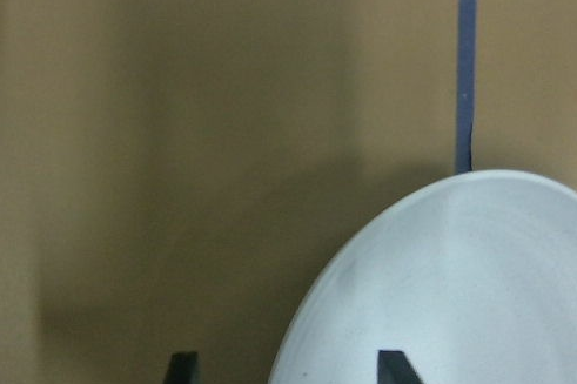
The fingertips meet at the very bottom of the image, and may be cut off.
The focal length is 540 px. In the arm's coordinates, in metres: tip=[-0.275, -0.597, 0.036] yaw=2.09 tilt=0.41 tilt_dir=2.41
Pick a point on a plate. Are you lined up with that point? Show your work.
Plate: pixel (483, 276)
Where the gripper would land: (238, 346)
Gap right in the picture ~ 0.114 m
Gap up in the picture ~ 0.016 m
Picture right, in the arm's axes = (cos(yaw), sin(yaw)) = (cos(2.09), sin(2.09)) = (-0.496, 0.868)
Picture up, in the arm's axes = (-sin(yaw), cos(yaw)) = (-0.868, -0.496)
Move = gap right * picture right + gap up * picture up = 0.114 * (-0.496, 0.868) + 0.016 * (-0.868, -0.496) = (-0.070, 0.091) m
Target = tip + move = (-0.275, -0.597) + (-0.070, 0.091) = (-0.345, -0.506) m
Length of the move = sqrt((-0.070)**2 + 0.091**2) = 0.115 m
Lined up (within 0.02 m)? 0.115 >= 0.02, so no
